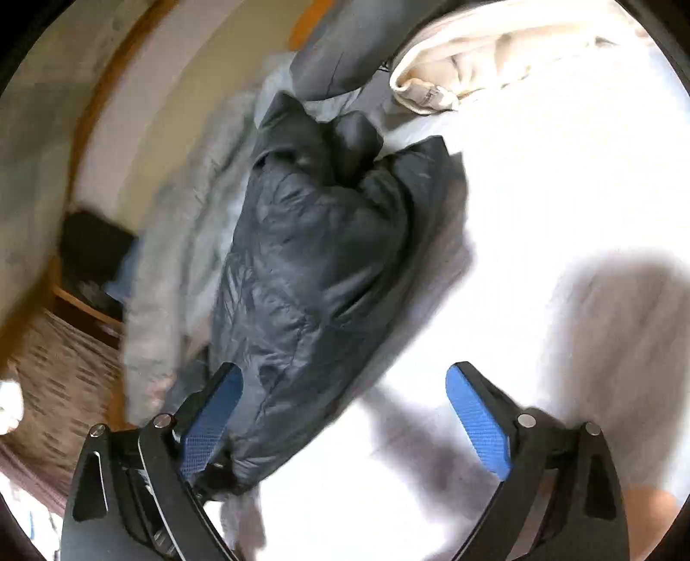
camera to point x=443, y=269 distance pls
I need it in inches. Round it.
Around 5 in
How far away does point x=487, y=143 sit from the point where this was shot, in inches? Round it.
Around 5 in
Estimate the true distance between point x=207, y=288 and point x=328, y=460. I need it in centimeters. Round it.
Around 58 cm
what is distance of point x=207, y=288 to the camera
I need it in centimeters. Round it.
Around 60 cm
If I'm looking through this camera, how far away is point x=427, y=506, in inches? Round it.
Around 3 in
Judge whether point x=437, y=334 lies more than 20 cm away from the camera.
No
